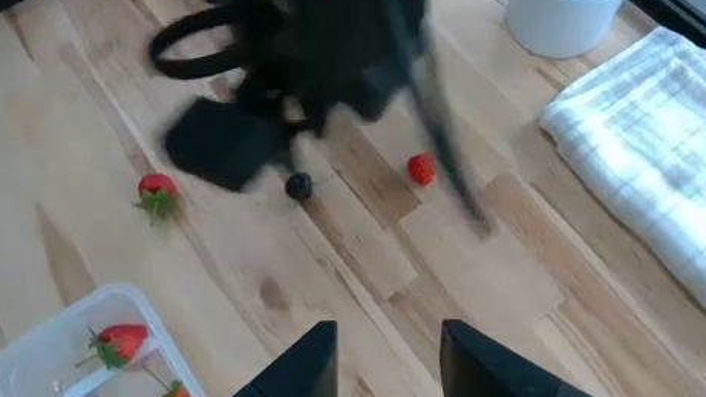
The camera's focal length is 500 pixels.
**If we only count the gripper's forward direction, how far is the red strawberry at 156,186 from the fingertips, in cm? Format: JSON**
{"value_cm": 32.3}

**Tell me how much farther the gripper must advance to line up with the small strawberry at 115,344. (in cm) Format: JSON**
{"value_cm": 23.4}

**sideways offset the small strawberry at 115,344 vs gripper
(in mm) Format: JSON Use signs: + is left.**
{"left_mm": 189}

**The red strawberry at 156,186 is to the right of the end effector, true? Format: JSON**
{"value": false}

